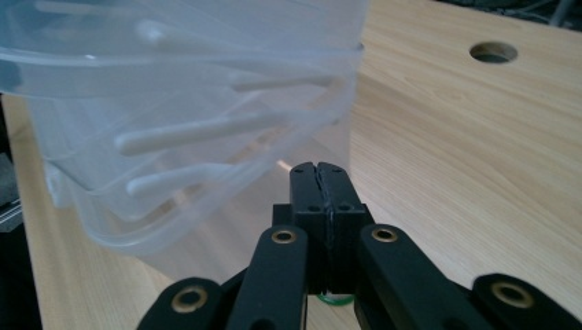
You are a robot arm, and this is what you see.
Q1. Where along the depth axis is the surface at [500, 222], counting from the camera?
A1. 22.0 centimeters.

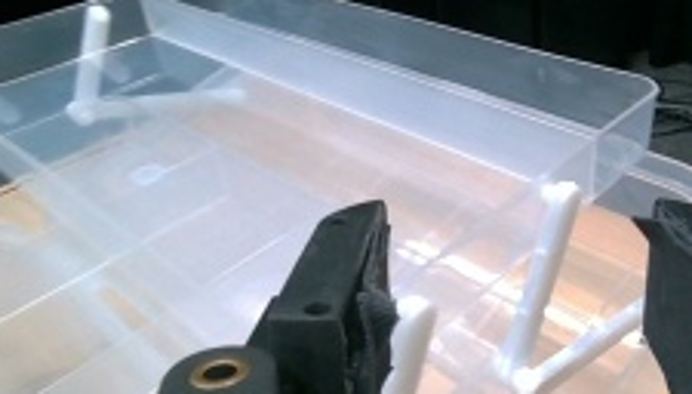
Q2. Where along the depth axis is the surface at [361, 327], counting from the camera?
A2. 8.1 centimeters.

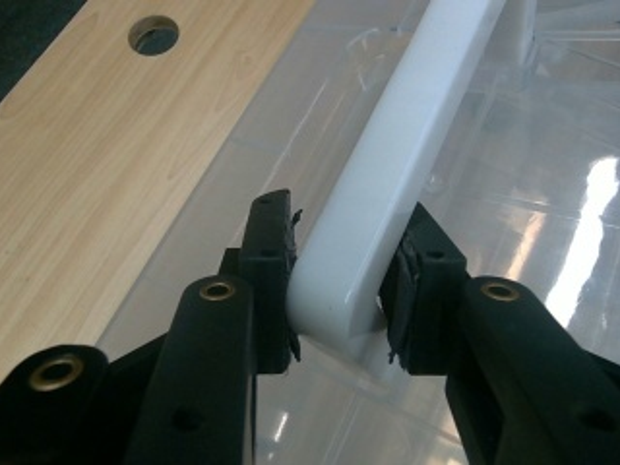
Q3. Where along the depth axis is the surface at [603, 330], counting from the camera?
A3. 31.1 centimeters.

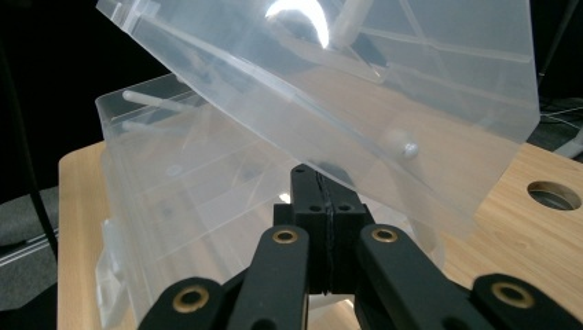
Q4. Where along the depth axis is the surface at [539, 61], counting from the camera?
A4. 167.1 centimeters.

